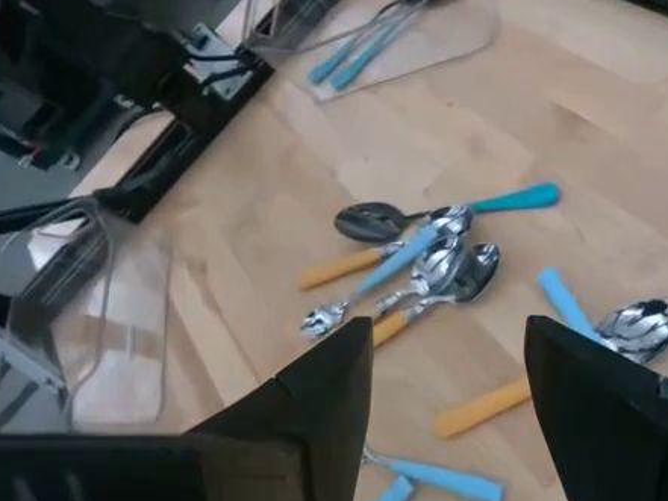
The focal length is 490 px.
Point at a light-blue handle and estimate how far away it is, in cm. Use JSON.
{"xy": [541, 196], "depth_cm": 40.5}
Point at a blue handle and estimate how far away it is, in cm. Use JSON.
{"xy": [417, 245], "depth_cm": 42.9}
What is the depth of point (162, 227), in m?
0.62
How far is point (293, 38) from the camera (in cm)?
63.3
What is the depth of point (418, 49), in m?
0.53
